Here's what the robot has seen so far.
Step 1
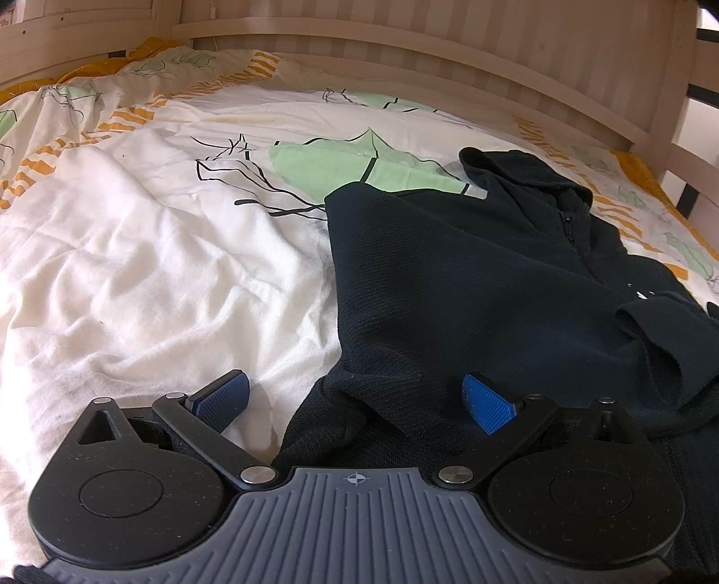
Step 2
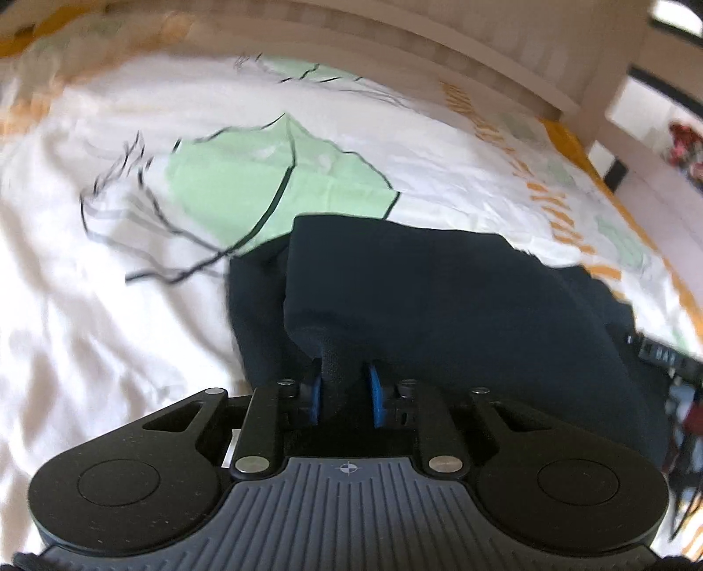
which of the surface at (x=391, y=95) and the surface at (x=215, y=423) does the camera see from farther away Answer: surface at (x=391, y=95)
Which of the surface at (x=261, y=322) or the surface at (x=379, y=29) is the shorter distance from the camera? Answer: surface at (x=261, y=322)
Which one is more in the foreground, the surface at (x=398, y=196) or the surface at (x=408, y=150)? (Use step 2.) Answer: surface at (x=398, y=196)
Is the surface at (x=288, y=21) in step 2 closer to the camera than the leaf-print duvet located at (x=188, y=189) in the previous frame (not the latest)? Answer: No.
